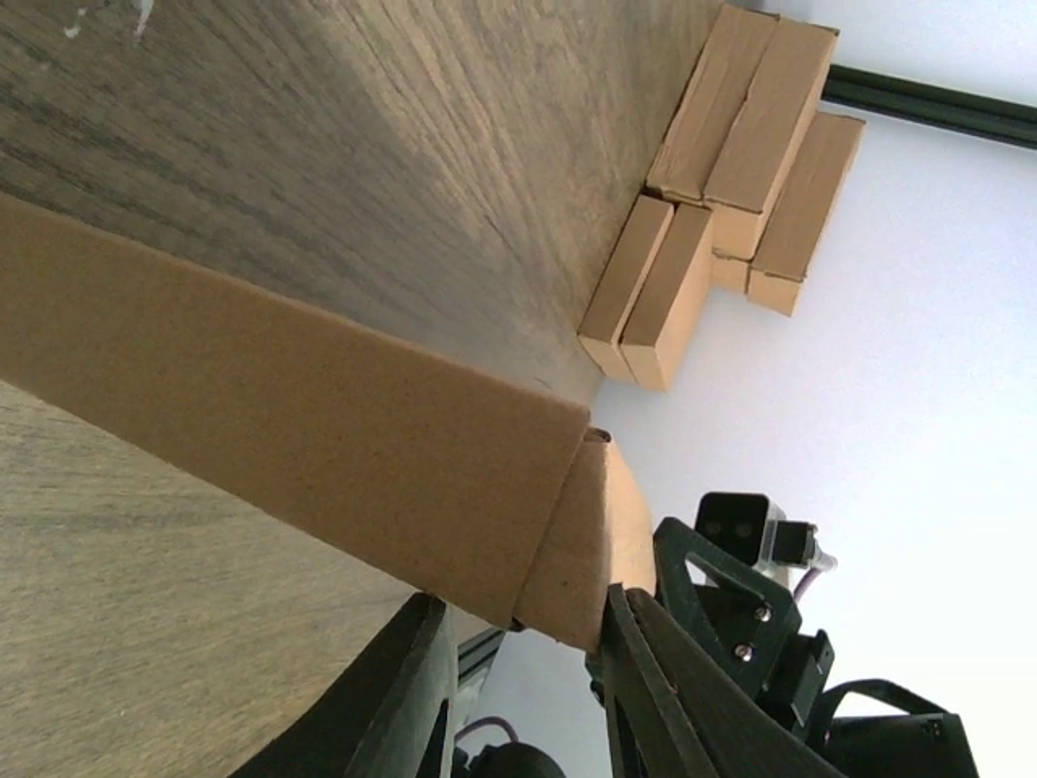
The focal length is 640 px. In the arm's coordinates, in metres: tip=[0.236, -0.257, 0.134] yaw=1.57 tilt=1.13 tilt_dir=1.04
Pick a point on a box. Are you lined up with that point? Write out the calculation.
Box: at (433, 469)
Where the gripper would land if it went straight down: left of the image
Offset right in the image ≈ 0.007 m
Offset up in the image ≈ 0.019 m
Image right, in the arm's axes = (cos(yaw), sin(yaw)) = (cos(1.57), sin(1.57)) = (0.001, 1.000)
Image up, in the arm's axes = (-sin(yaw), cos(yaw)) = (-1.000, 0.001)
Move = offset right * image right + offset up * image up = 0.007 * (0.001, 1.000) + 0.019 * (-1.000, 0.001) = (-0.019, 0.007) m
Goal = tip + move = (0.236, -0.257) + (-0.019, 0.007) = (0.217, -0.250) m
Distance to move = sqrt((-0.019)^2 + 0.007^2) = 0.02025 m
Lined up (within 0.02 m)? 0.02025 >= 0.02, so no
